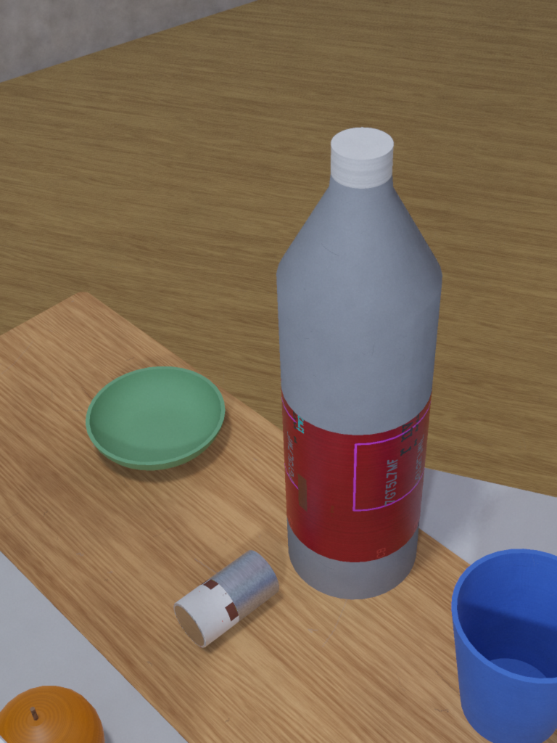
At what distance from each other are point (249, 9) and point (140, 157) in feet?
2.929

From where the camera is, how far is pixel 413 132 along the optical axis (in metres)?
2.570

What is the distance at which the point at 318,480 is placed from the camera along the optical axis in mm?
599

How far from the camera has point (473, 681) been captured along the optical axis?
555mm

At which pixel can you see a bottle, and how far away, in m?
(357, 376), 0.534 m

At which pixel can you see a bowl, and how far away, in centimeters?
[155,417], 79.3 centimeters

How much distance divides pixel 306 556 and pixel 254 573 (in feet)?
0.119

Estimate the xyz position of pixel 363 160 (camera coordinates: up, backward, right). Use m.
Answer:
(0.099, -0.480, 0.040)

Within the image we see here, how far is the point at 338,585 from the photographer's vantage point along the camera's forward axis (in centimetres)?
66.1

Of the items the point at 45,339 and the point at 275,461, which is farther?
the point at 45,339

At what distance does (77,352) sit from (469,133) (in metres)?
1.905

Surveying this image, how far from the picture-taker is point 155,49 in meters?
2.965

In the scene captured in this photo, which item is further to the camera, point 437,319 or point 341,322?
point 437,319

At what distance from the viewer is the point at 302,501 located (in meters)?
0.625

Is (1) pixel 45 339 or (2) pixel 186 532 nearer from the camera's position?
(2) pixel 186 532

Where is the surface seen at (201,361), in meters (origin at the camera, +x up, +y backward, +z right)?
(0.019, -1.961, -0.148)

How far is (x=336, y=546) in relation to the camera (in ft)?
2.079

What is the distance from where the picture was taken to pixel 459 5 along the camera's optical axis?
312.0cm

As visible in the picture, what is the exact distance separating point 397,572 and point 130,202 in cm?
184.1
